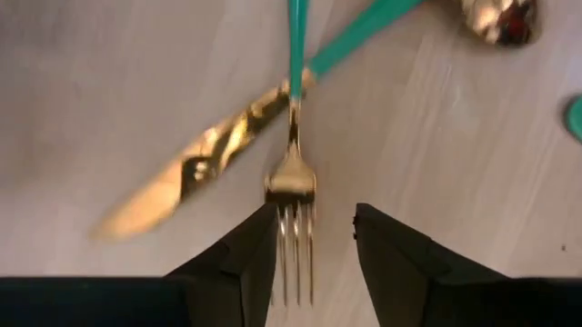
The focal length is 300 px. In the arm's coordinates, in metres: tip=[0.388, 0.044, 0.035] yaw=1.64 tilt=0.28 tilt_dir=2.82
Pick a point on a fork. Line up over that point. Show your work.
Fork: pixel (289, 184)
Where the gripper would land: (305, 196)
Gap right in the picture ≈ -0.009 m
Gap up in the picture ≈ 0.007 m
Picture right, in the arm's axes = (cos(yaw), sin(yaw)) = (cos(1.64), sin(1.64)) = (-0.069, 0.998)
Picture up, in the arm's axes = (-sin(yaw), cos(yaw)) = (-0.998, -0.069)
Move = gap right × picture right + gap up × picture up = -0.009 × (-0.069, 0.998) + 0.007 × (-0.998, -0.069) = (-0.006, -0.009) m
Goal = tip + move = (0.388, 0.044) + (-0.006, -0.009) = (0.382, 0.035) m
Distance to move = √((-0.006)² + (-0.009)²) = 0.011 m
Lined up already (within 0.02 m)? 0.011 < 0.02, so yes
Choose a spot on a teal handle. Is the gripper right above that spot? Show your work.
Teal handle: pixel (340, 48)
Where the gripper would land: (305, 196)
Gap right in the picture ≈ 0.015 m
Gap up in the picture ≈ 0.071 m
Picture right, in the arm's axes = (cos(yaw), sin(yaw)) = (cos(1.64), sin(1.64)) = (-0.069, 0.998)
Picture up, in the arm's axes = (-sin(yaw), cos(yaw)) = (-0.998, -0.069)
Move = gap right × picture right + gap up × picture up = 0.015 × (-0.069, 0.998) + 0.071 × (-0.998, -0.069) = (-0.072, 0.010) m
Goal = tip + move = (0.388, 0.044) + (-0.072, 0.010) = (0.316, 0.054) m
Distance to move = √((-0.072)² + 0.010²) = 0.073 m
Lined up (within 0.02 m)? 0.073 ≥ 0.02, so no
